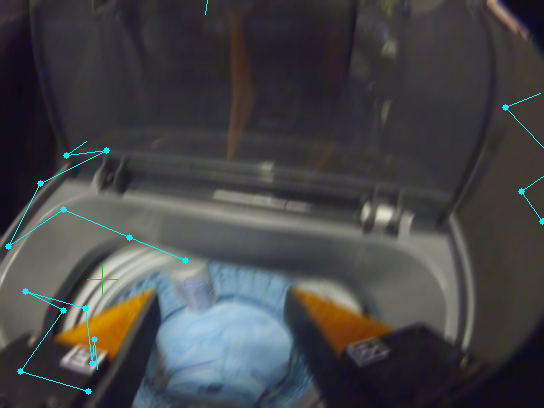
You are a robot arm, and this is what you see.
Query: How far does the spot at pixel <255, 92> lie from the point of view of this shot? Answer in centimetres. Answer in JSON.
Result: {"result_cm": 15.8}
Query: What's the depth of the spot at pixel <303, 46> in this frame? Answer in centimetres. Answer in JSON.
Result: {"result_cm": 12.8}
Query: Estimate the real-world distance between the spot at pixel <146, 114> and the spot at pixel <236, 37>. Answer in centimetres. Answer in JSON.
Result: {"result_cm": 10.4}
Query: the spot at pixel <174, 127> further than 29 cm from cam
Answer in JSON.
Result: {"result": false}
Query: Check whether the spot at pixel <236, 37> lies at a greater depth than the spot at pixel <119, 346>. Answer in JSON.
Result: {"result": true}
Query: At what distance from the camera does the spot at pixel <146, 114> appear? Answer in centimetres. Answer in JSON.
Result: {"result_cm": 17.5}
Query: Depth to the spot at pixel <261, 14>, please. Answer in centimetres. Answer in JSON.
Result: {"result_cm": 11.2}
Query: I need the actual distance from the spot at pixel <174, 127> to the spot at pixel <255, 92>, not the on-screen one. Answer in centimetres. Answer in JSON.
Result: {"result_cm": 7.4}
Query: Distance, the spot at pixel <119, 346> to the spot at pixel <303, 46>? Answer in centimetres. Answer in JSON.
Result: {"result_cm": 20.8}
